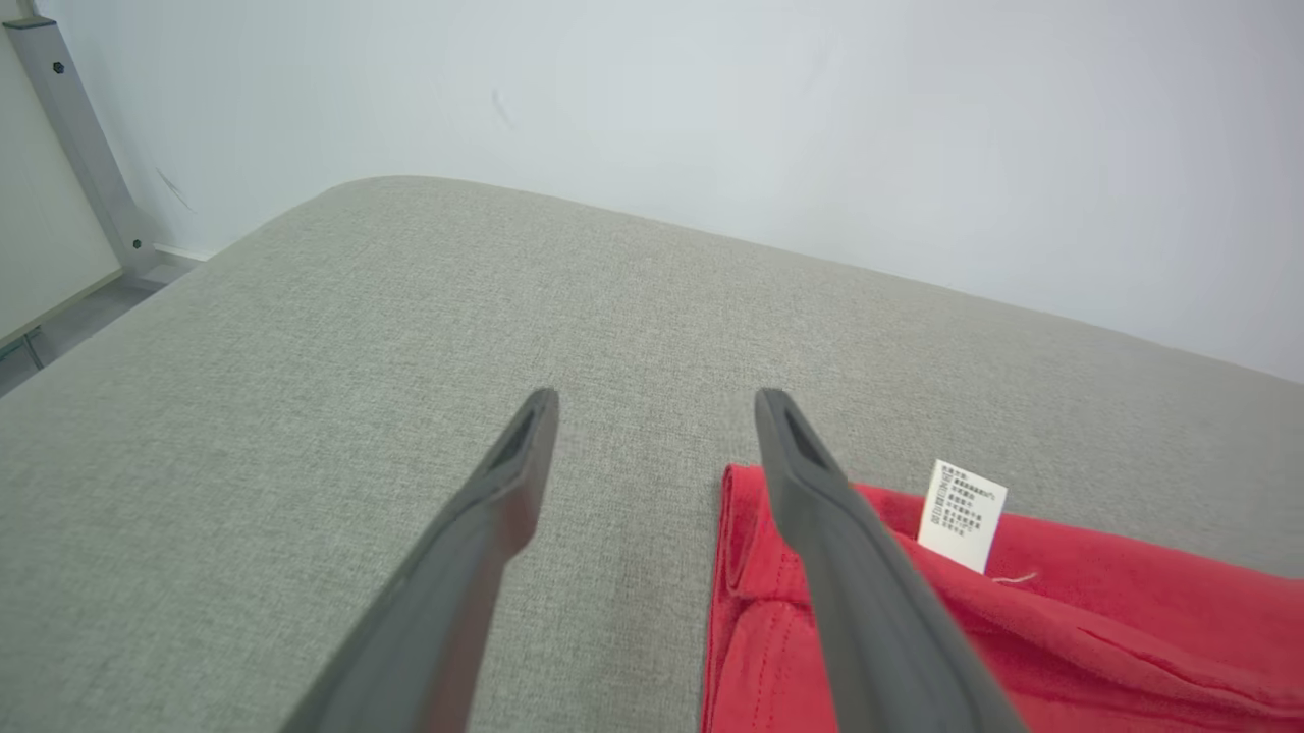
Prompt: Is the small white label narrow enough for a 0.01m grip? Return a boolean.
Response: False

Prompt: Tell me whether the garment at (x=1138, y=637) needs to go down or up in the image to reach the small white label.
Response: Up.

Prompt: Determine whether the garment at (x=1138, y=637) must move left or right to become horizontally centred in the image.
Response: Left.

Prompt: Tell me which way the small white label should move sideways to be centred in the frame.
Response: Left.

